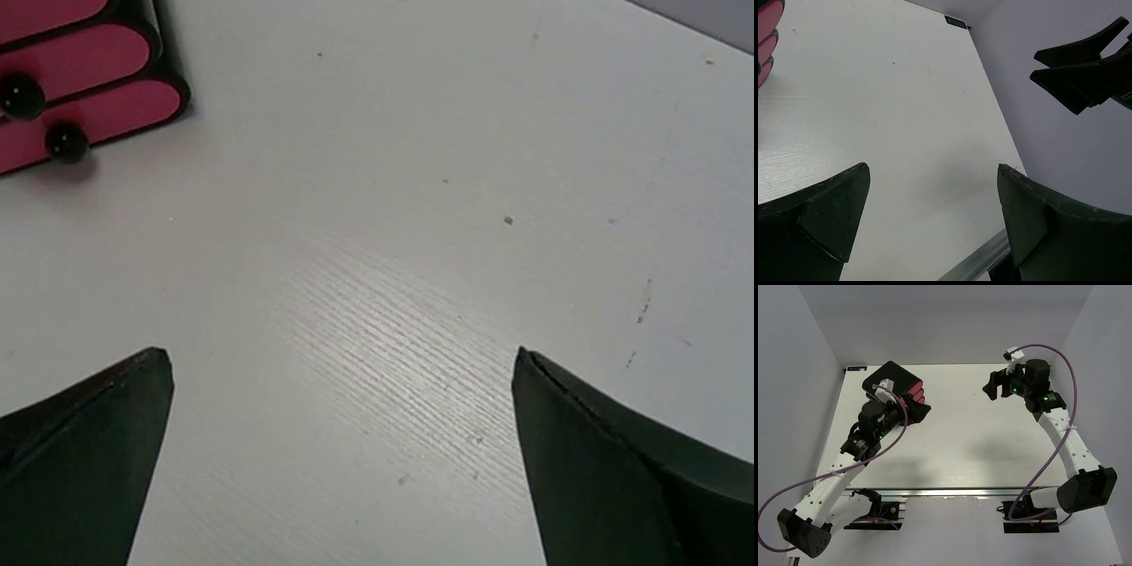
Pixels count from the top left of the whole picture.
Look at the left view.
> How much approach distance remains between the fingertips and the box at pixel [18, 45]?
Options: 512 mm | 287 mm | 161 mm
287 mm
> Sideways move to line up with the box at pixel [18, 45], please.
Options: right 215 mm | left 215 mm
left 215 mm
